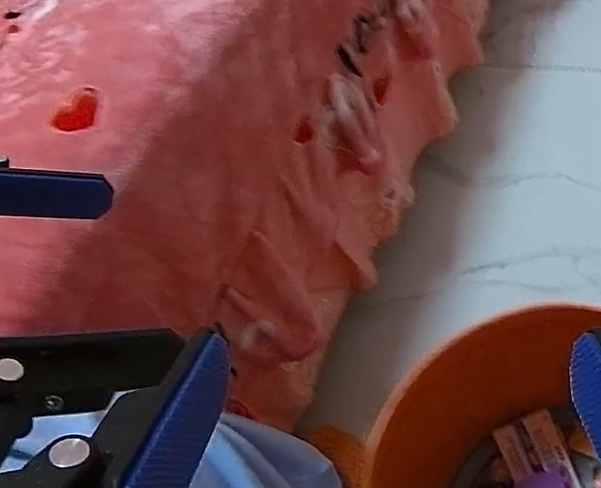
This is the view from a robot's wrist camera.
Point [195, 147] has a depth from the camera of 46.1 cm.
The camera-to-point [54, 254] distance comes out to 38.2 cm.
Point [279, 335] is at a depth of 57.3 cm.
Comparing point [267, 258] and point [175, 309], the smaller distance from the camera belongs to point [175, 309].
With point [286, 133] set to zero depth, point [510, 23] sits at 47.7 cm.
